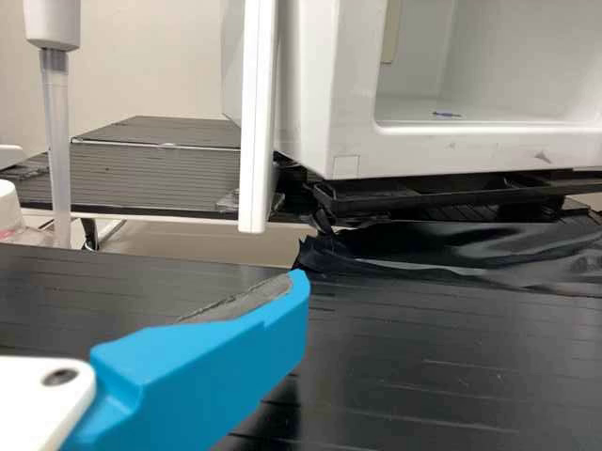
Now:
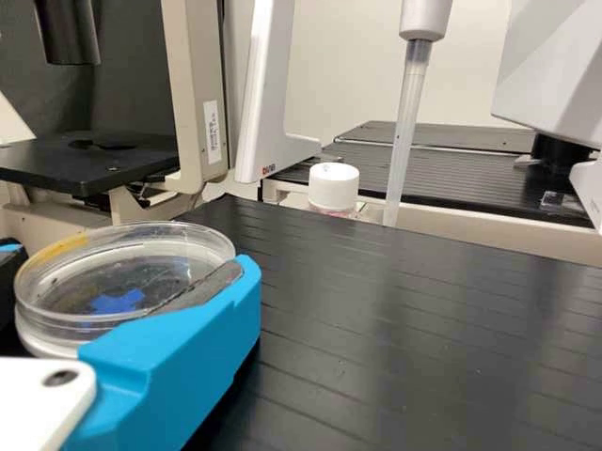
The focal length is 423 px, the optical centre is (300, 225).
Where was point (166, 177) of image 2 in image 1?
out of view
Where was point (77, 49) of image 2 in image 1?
out of view
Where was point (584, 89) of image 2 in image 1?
hidden
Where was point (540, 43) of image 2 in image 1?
[234, 49]
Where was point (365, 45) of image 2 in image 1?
[131, 35]
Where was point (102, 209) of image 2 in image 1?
out of view
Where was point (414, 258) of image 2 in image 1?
[37, 281]
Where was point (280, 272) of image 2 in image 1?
out of view
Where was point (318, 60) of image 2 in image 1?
[81, 49]
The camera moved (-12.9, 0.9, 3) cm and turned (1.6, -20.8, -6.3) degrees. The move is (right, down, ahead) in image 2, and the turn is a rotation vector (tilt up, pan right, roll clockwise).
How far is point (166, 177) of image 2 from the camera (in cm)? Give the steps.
In image 1: out of view, so can't triangulate
Estimated depth ≈ 37.9 cm
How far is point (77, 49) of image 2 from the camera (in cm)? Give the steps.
In image 1: out of view, so can't triangulate
Estimated depth ≈ 37.9 cm
